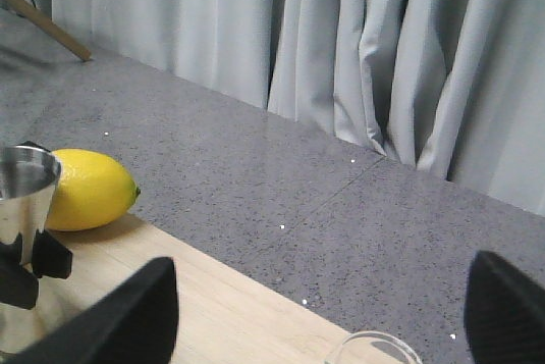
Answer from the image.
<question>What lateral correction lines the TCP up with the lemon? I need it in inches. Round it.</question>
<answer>Left 7 in</answer>
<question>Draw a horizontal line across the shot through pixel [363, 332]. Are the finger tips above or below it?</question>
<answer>Above</answer>
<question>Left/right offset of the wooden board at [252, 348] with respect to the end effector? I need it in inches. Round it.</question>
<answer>Left 2 in</answer>
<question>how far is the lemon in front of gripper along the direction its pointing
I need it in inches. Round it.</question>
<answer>10 in</answer>
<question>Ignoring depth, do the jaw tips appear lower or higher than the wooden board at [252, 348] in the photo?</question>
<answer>Higher</answer>
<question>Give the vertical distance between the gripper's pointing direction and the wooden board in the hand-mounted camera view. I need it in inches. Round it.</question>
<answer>Down 7 in</answer>
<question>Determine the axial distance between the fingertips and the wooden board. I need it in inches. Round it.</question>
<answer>7 in</answer>
